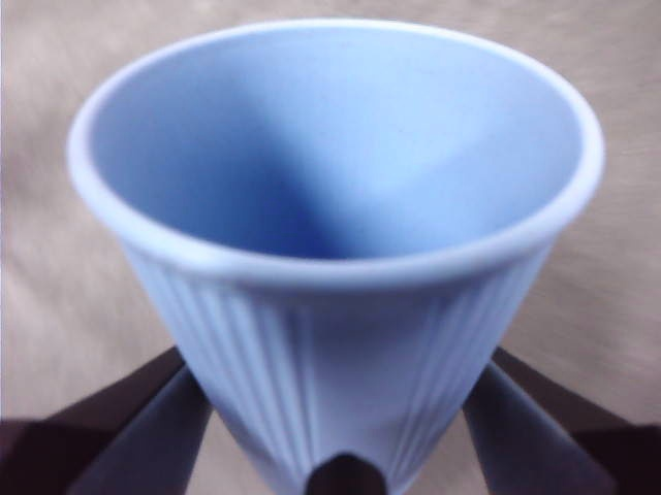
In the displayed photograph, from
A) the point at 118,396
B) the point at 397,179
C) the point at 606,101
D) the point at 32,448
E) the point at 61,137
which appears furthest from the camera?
the point at 61,137

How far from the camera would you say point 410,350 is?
62mm

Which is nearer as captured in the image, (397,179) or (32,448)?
(32,448)

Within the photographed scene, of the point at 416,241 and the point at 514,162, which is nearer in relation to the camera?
the point at 514,162

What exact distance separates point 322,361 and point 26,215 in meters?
0.286

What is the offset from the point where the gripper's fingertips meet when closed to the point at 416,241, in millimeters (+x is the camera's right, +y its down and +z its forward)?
(21, -27, -12)

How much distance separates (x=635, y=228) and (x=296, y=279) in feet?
0.794

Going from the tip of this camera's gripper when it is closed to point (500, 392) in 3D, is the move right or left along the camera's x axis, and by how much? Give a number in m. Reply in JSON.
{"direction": "right", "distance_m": 0.038}

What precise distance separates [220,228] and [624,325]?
0.624 feet

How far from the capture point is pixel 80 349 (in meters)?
0.229

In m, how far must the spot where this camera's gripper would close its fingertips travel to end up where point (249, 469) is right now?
0.098

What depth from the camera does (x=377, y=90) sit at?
10.8 centimetres

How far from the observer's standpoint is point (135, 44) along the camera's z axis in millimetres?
365

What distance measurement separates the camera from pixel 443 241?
114 millimetres

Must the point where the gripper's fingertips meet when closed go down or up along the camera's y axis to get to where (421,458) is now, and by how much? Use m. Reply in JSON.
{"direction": "down", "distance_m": 0.020}

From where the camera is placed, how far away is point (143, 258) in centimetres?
5.8

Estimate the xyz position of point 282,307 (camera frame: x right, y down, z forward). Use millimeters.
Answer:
(-7, 7, 54)

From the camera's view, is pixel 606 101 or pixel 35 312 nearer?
pixel 35 312

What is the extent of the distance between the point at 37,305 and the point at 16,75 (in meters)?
0.219

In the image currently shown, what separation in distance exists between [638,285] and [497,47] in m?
0.181

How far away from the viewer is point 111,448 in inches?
3.24

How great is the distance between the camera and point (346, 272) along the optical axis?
51 millimetres

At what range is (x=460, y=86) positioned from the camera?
0.098m

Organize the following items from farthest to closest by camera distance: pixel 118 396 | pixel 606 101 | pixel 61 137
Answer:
pixel 61 137 → pixel 606 101 → pixel 118 396

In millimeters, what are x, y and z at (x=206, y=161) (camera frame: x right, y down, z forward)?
(-30, -19, 105)

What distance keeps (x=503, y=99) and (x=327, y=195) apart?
0.052 m

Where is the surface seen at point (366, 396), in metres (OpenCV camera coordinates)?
(0.004, 0.023, 0.070)
